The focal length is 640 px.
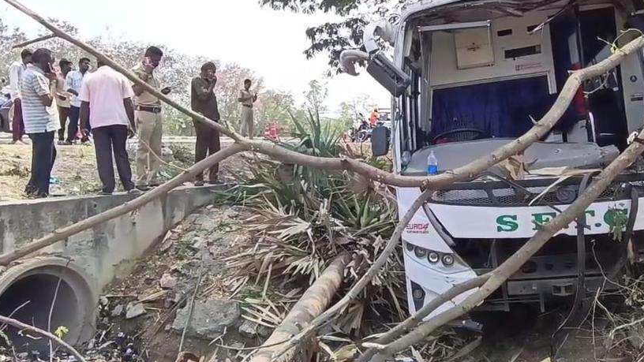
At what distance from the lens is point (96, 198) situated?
302 inches

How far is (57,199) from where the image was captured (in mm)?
7454

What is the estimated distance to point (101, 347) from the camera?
7.37 meters

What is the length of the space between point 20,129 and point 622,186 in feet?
35.9

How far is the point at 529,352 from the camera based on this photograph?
4496 millimetres

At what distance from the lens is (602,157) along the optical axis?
4523mm

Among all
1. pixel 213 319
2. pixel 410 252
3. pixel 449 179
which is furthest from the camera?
pixel 213 319

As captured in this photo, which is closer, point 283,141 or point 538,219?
point 538,219

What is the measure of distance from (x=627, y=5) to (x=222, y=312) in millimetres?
4906

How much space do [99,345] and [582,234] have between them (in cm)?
566

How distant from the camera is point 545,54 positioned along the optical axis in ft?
19.1

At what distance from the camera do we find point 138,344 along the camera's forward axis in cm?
728

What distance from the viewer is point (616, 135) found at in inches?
211

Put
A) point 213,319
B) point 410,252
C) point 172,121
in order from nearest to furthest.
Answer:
point 410,252, point 213,319, point 172,121

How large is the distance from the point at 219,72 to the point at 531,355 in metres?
26.6

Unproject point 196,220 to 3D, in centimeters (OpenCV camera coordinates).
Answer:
(-162, 51, 855)

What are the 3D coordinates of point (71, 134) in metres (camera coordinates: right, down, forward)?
(-4.67, -0.89, 12.39)

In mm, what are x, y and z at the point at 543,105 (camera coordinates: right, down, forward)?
(2108, -720, 5879)

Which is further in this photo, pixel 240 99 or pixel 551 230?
pixel 240 99

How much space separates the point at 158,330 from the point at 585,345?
4.69 meters

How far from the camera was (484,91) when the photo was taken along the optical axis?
19.5 feet

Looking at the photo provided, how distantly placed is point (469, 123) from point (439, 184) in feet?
11.2

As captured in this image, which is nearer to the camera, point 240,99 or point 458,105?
point 458,105
